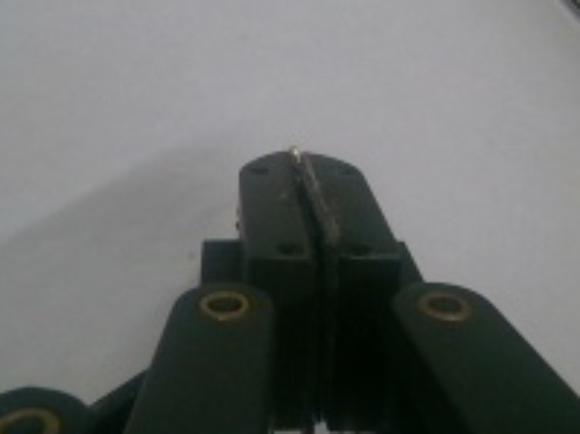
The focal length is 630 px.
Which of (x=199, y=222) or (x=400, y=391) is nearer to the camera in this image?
(x=400, y=391)

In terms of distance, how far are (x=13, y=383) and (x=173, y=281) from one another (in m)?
0.032

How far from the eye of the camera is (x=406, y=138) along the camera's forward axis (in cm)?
14.7

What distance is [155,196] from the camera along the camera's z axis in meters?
0.120

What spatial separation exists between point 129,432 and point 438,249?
0.314 ft

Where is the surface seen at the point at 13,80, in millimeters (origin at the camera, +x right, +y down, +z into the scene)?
(-54, -27, 118)

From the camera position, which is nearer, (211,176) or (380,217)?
(380,217)

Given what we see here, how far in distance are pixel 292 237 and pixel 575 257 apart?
0.092 m

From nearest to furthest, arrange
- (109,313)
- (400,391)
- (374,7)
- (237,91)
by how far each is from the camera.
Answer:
(400,391)
(109,313)
(237,91)
(374,7)

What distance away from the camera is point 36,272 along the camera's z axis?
0.351 ft

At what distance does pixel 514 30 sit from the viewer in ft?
0.568

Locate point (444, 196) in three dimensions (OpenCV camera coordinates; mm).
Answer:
(34, -5, 144)

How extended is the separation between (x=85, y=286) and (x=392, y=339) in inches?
2.30

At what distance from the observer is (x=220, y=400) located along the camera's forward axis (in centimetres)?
6.0

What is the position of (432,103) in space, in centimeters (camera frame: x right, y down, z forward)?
(3.4, -2.7, 15.4)

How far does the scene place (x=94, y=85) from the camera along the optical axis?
0.406 ft

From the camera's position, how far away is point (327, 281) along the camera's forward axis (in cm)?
8.3

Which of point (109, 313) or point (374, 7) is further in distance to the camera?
point (374, 7)

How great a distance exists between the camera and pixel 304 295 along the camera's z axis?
82 millimetres

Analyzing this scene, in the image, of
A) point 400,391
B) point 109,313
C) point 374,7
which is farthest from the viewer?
point 374,7

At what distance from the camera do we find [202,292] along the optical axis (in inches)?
3.03

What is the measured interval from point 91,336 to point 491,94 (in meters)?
0.112
